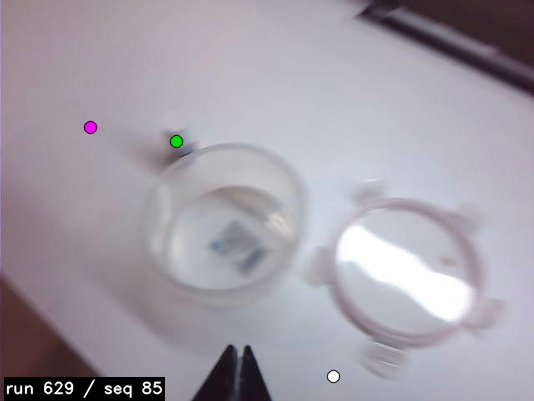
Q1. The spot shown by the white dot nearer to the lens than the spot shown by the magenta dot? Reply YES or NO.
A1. YES

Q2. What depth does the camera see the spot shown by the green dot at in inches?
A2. 17.8 in.

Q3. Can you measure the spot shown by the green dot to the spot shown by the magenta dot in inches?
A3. About 5.2 in, straight-line.

